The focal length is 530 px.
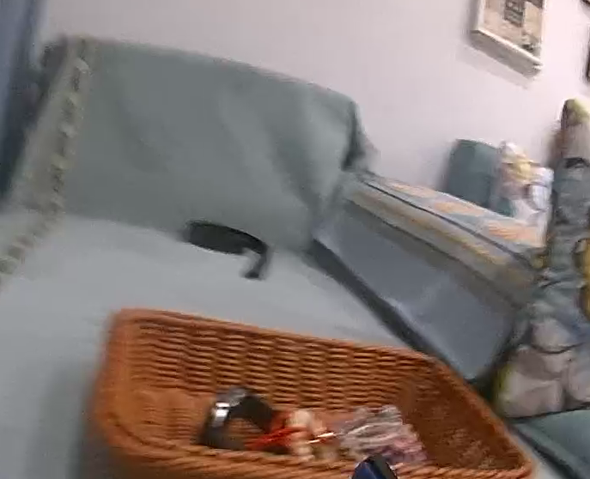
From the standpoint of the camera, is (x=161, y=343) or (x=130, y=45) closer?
(x=161, y=343)

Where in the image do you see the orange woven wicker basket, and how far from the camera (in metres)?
(452, 415), 0.406 metres

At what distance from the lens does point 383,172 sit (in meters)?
1.584

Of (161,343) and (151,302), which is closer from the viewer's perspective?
(161,343)

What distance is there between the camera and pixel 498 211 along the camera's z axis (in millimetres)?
1424

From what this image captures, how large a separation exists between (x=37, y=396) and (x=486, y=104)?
164.0 centimetres

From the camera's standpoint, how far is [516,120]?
5.504 ft

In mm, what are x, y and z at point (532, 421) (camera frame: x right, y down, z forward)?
(290, 196, 553)

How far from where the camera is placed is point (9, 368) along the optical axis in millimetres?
368

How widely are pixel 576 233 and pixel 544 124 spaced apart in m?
1.352

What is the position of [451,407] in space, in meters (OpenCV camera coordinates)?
(0.135, 0.132, 0.412)

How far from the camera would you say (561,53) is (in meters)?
1.682

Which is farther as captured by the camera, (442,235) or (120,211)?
(120,211)

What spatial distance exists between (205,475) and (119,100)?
112.4 cm

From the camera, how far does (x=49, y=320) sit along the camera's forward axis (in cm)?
48.2

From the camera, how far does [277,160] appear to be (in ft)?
4.277

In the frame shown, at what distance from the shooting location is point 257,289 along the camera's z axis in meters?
0.820

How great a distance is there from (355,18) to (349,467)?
4.746ft
